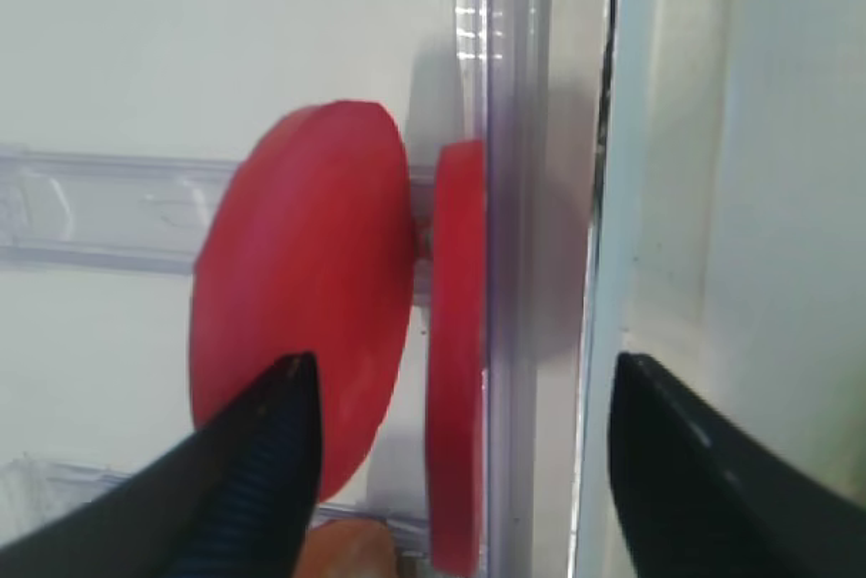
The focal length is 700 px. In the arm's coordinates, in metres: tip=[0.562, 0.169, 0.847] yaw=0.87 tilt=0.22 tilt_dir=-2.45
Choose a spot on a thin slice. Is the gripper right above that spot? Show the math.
Thin slice: pixel (457, 338)
Where the gripper would land: (464, 380)
Offset right in the image: about 0.001 m
Offset up in the image: about 0.016 m
Image right, in the arm's axes = (cos(yaw), sin(yaw)) = (cos(0.87), sin(0.87)) = (0.645, 0.764)
Image up, in the arm's axes = (-sin(yaw), cos(yaw)) = (-0.764, 0.645)
Move = offset right * image right + offset up * image up = 0.001 * (0.645, 0.764) + 0.016 * (-0.764, 0.645) = (-0.012, 0.011) m
Target = tip + move = (0.562, 0.169) + (-0.012, 0.011) = (0.550, 0.180) m
Length of the move = sqrt((-0.012)^2 + 0.011^2) = 0.016 m
Lined up (within 0.02 m)? 0.016 < 0.02, so yes
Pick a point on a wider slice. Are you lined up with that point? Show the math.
Wider slice: pixel (307, 296)
Where the gripper would land: (464, 380)
Offset right in the image: about -0.026 m
Offset up in the image: about 0.016 m
Image right, in the arm's axes = (cos(yaw), sin(yaw)) = (cos(0.87), sin(0.87)) = (0.645, 0.764)
Image up, in the arm's axes = (-sin(yaw), cos(yaw)) = (-0.764, 0.645)
Move = offset right * image right + offset up * image up = -0.026 * (0.645, 0.764) + 0.016 * (-0.764, 0.645) = (-0.029, -0.010) m
Target = tip + move = (0.562, 0.169) + (-0.029, -0.010) = (0.533, 0.159) m
Length of the move = sqrt((-0.029)^2 + (-0.010)^2) = 0.031 m
Lined up (within 0.02 m)? 0.031 >= 0.02, so no
